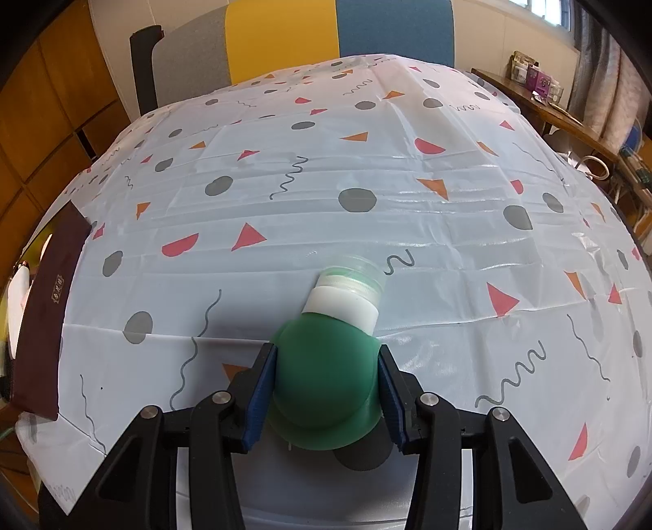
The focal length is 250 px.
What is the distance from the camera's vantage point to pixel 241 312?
15.1cm

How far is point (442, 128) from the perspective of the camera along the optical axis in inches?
8.94

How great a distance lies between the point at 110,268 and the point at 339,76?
0.51 m

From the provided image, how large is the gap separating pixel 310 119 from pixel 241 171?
0.457 ft

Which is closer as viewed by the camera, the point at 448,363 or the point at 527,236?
the point at 448,363

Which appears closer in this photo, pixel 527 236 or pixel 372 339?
pixel 372 339

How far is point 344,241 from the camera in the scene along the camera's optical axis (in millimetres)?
174

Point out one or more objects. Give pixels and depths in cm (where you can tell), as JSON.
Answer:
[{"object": "wooden side table", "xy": [571, 122]}, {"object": "patterned tablecloth", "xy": [367, 171], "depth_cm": 21.4}, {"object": "white cap", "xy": [342, 302], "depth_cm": 11.1}, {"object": "green squeeze bottle", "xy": [324, 387], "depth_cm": 9.3}]

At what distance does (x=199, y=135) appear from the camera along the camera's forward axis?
32.2cm

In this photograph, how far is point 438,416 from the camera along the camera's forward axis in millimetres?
67

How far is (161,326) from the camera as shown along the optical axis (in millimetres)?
149

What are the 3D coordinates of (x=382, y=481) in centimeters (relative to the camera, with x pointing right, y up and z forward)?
(2.8, -9.7, 9.3)

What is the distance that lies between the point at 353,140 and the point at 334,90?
8.00 inches

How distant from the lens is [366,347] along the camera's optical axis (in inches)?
3.99

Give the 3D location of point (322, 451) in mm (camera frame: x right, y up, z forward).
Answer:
(-1, -83, 105)

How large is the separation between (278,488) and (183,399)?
7.6cm

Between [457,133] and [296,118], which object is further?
[296,118]

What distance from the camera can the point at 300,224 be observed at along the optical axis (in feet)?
0.61
